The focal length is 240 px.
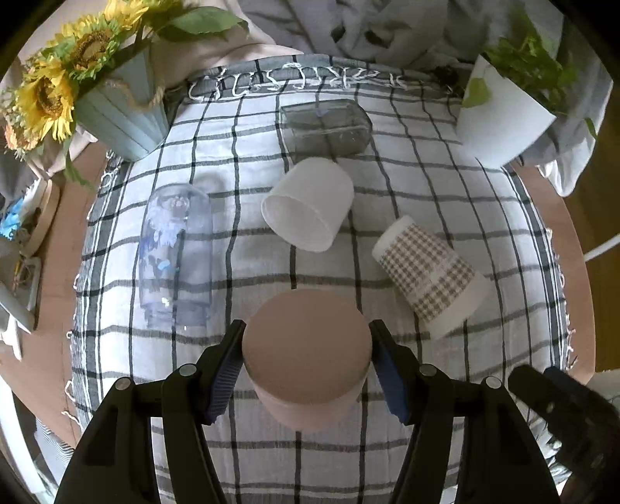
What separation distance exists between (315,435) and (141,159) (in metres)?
0.42

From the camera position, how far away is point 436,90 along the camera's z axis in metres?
0.30

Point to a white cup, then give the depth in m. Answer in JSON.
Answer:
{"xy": [308, 209], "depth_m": 0.172}

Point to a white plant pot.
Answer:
(500, 120)

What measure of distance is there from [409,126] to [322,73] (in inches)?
6.59

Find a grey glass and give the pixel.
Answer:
[326,126]

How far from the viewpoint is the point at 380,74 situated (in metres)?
0.30

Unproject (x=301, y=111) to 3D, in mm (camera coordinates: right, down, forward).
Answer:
(-6, -174, 234)

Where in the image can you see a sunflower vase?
(116, 105)

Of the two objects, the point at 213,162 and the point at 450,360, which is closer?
the point at 450,360

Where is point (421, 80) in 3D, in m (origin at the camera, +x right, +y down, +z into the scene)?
(0.207, -0.331, 0.299)

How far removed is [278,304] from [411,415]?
2.81 inches

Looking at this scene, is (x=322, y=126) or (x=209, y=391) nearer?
(x=209, y=391)

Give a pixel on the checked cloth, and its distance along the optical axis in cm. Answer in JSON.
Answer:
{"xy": [407, 163], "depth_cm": 26.4}

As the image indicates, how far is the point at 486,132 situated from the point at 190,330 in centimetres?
44.4

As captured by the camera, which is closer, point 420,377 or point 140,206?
point 420,377

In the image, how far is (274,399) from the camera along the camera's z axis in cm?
8.1

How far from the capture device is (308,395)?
8.0 cm

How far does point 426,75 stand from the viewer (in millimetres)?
287

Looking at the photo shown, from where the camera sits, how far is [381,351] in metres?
0.09

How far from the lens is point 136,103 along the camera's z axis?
190 millimetres

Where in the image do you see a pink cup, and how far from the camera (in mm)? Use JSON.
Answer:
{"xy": [306, 357], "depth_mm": 88}

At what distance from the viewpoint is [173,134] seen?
289mm
